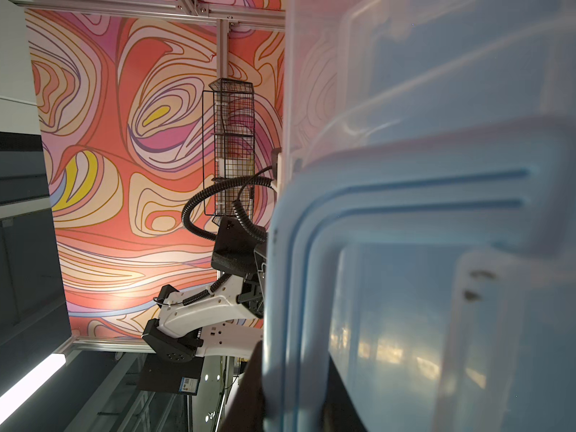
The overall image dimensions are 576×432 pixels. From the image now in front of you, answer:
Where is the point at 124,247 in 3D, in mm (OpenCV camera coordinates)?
(-546, 97, 806)

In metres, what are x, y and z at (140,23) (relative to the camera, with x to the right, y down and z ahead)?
(-0.427, -0.524, 0.696)

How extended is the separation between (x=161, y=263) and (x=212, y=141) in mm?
422

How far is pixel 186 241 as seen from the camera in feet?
2.677

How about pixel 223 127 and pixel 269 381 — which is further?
pixel 223 127

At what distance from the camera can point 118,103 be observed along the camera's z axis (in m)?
0.730

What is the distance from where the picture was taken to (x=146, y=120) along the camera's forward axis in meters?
0.743

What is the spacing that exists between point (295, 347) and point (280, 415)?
15 mm

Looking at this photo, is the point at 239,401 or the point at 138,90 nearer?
the point at 239,401

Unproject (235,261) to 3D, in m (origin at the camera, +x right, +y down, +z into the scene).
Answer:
(-0.064, 0.051, 0.293)

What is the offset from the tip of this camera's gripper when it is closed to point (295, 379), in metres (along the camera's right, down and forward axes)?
(0.003, -0.010, -0.030)

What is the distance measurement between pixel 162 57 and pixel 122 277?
0.675 m

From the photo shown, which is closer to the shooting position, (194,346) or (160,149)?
(194,346)

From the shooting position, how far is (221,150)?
2.434ft

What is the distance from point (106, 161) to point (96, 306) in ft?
1.550

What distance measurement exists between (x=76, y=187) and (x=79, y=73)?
12.55 inches

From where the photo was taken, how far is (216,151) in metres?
0.749

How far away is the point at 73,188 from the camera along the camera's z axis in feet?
2.505

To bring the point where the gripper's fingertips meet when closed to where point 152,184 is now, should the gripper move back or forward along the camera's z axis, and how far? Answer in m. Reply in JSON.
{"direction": "forward", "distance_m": 0.682}

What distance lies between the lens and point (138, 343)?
867 millimetres

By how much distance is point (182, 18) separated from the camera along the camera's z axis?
0.692 meters

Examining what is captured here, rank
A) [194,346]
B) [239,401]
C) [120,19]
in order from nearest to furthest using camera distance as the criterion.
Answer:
1. [239,401]
2. [194,346]
3. [120,19]

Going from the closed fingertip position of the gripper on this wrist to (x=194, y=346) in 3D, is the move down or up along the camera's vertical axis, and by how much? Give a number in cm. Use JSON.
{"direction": "down", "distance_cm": 18.1}

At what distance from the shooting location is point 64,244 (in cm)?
79.3

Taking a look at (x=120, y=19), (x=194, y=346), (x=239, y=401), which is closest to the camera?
(x=239, y=401)

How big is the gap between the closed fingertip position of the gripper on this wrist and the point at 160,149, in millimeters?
814

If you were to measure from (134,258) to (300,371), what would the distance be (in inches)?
36.22
